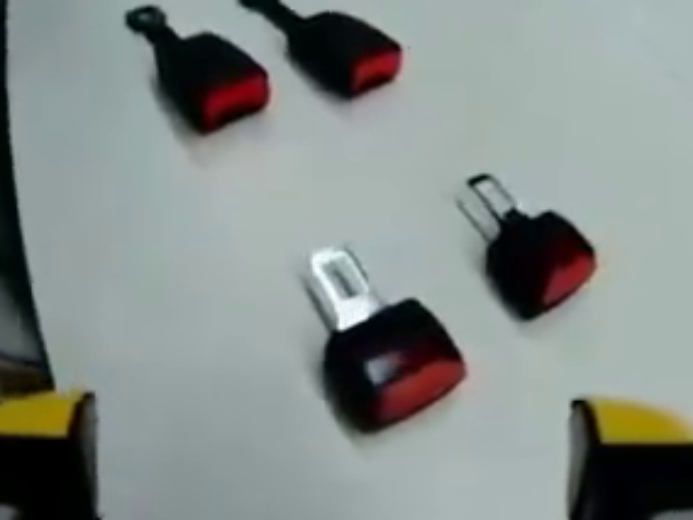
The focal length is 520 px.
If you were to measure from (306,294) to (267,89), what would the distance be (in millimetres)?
131

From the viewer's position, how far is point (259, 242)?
266mm

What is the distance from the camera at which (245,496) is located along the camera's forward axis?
0.200 metres

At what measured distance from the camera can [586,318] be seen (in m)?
0.276

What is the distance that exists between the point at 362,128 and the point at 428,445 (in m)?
0.199

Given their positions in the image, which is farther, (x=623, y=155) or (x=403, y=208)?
(x=623, y=155)

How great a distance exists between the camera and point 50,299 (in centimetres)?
22.6

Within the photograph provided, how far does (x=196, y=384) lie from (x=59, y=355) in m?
0.067

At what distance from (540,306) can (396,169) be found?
0.392 feet

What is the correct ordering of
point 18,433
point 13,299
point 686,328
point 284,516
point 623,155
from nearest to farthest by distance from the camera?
point 18,433 → point 284,516 → point 13,299 → point 686,328 → point 623,155

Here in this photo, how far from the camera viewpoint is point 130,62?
0.325 metres

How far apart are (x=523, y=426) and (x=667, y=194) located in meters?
0.235

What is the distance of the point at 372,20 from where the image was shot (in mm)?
397

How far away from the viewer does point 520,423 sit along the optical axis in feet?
0.779

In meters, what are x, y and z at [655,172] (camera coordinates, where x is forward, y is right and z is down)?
(0.358, 0.249, -0.060)

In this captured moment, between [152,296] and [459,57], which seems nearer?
[152,296]

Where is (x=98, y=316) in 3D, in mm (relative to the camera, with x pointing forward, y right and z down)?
(228, -118, 30)

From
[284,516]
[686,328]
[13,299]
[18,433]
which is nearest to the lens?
[18,433]

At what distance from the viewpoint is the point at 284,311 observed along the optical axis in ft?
0.816

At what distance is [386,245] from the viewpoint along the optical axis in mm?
279

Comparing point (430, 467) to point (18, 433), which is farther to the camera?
point (430, 467)

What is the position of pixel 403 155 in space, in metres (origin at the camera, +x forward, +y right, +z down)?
(0.318, 0.036, -0.065)

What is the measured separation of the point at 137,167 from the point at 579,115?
1.089ft
